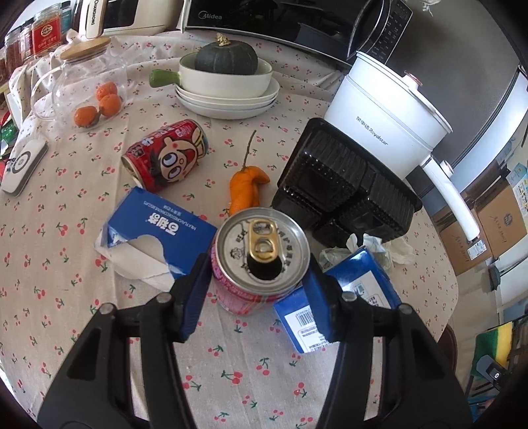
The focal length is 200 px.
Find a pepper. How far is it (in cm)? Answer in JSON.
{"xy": [244, 182], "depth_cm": 19.8}
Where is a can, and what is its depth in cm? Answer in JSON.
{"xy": [261, 250], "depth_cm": 9.8}
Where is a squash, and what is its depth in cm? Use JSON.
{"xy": [224, 55], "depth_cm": 22.8}
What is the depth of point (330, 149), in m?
0.127
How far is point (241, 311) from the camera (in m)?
0.128
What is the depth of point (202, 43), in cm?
28.2
